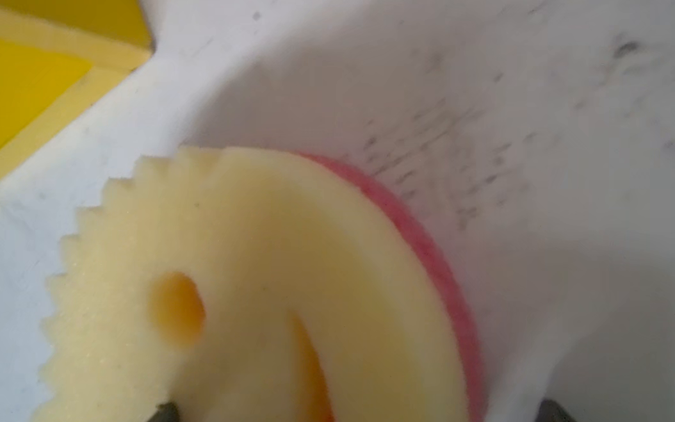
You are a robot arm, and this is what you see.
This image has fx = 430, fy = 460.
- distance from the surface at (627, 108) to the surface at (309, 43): 7.6 centimetres
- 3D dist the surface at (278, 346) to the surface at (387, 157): 4.7 centimetres
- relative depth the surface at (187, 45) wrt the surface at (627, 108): 4.9 centimetres
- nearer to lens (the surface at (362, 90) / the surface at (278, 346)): The surface at (278, 346)
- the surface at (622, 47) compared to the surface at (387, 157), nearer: The surface at (622, 47)
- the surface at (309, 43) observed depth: 11.3 centimetres
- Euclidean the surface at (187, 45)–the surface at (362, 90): 6.1 centimetres
